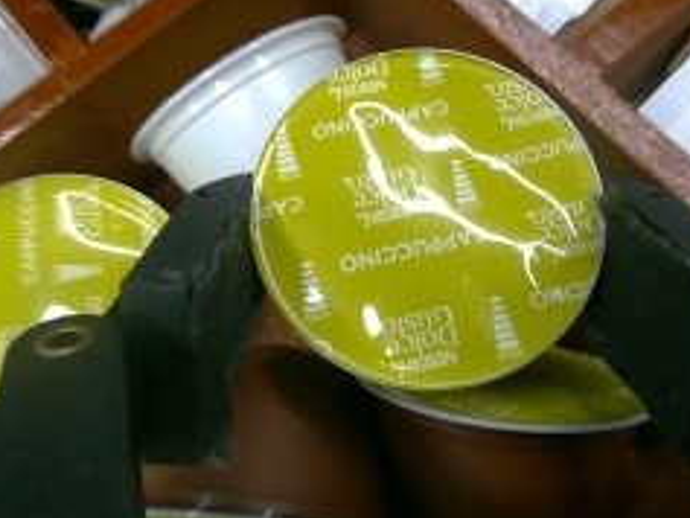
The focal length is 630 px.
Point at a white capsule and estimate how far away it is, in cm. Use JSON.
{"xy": [234, 112], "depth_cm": 11.4}
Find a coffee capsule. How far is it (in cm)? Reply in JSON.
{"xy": [426, 222], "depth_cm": 8.0}
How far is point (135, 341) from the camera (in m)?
0.066
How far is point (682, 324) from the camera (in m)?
0.069
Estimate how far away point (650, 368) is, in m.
0.076
